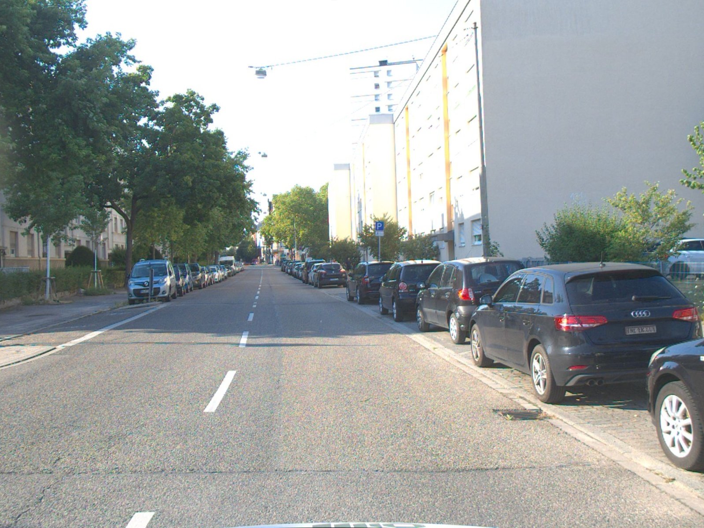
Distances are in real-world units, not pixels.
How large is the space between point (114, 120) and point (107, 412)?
48.3 ft

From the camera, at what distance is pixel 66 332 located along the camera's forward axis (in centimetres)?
1782

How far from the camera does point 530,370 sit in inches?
327

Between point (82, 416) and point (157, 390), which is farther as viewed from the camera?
point (157, 390)

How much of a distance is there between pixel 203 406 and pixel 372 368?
3588mm

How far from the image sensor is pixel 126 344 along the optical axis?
14.2 metres

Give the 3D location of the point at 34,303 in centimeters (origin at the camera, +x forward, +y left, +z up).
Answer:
(2875, 1301, -154)

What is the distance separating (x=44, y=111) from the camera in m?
18.8

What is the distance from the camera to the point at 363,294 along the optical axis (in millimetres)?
24619

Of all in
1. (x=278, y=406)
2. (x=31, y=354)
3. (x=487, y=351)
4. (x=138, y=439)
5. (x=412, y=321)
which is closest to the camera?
(x=138, y=439)

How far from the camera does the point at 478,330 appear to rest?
10.5 metres

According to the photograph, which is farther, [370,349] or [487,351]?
[370,349]

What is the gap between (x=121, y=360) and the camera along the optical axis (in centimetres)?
1187

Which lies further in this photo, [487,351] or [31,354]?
[31,354]

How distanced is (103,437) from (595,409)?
197 inches

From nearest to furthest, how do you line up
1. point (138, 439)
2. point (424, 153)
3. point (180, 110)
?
point (138, 439) → point (180, 110) → point (424, 153)

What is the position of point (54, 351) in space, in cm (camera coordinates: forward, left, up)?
(1288, 546, -153)

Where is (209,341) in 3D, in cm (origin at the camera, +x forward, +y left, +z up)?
(1482, 298, -155)

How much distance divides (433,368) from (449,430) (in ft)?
12.7

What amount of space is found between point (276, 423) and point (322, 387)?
2.06m

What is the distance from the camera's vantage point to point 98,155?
20.4m

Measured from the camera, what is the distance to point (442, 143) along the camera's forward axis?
49.2 metres

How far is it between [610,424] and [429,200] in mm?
49186
